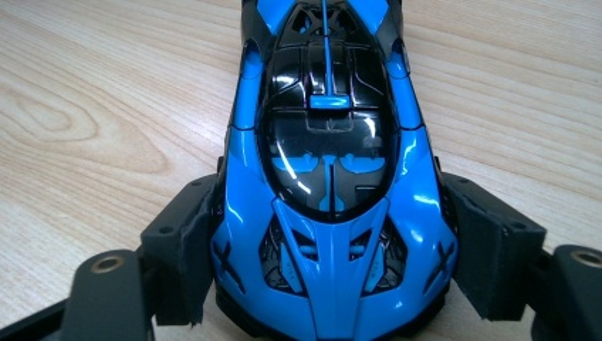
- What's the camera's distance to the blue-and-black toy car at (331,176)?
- 0.077 metres
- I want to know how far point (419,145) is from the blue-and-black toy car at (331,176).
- 0.025 metres
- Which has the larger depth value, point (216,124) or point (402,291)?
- Point (216,124)
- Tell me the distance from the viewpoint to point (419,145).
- 0.081 metres
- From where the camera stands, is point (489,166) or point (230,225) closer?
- Point (230,225)
